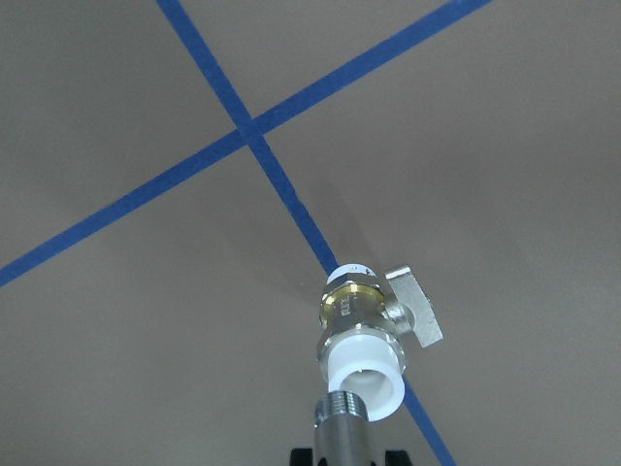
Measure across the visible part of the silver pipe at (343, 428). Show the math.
Real size ≈ 1.9 cm
Edge pixels: (314, 428), (369, 428)
Size in pixels = 369 - 314 = 55 px
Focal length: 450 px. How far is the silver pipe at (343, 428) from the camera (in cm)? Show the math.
Depth = focal length × real size / size in pixels = 450 × 1.9 / 55 = 15.5 cm
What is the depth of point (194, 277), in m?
0.278
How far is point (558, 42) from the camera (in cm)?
22.0
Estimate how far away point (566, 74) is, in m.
0.225
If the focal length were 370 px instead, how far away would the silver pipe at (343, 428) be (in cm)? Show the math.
Depth = focal length × real size / size in pixels = 370 × 1.9 / 55 = 12.8 cm
